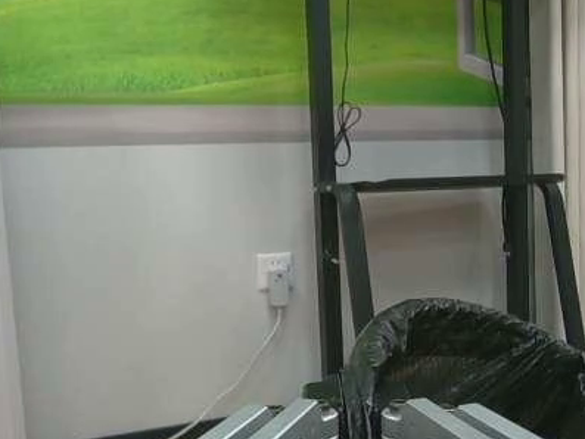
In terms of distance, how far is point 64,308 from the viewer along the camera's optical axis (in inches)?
48.79

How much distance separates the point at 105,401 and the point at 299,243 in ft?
1.84

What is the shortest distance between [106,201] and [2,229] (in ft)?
0.97

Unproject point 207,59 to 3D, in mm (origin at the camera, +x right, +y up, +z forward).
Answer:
(-187, 350, 1317)

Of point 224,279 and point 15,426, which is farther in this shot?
point 224,279

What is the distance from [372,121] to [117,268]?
690mm

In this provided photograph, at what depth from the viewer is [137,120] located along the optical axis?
1.28 m

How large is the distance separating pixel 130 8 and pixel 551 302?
1.22 meters

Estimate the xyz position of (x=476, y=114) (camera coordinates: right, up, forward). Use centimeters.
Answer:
(48.4, 27.5, 152.2)

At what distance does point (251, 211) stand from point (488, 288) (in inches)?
27.00

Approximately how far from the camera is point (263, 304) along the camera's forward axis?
136.2 cm

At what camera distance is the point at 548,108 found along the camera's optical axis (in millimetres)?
1439

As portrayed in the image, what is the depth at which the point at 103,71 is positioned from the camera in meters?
1.26

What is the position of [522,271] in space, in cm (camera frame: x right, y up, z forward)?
(58.0, -13.3, 143.1)

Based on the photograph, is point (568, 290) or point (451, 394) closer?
point (451, 394)

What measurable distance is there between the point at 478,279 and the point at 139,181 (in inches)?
35.43

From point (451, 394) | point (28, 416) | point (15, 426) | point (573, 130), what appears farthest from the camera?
point (573, 130)

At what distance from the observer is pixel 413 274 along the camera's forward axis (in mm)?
1474

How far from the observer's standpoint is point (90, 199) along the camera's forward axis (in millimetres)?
1252

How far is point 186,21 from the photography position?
1.30 m

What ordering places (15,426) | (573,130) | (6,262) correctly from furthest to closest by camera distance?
(573,130), (6,262), (15,426)

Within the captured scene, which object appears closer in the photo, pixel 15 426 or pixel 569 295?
pixel 15 426

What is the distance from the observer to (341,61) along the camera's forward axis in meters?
1.41
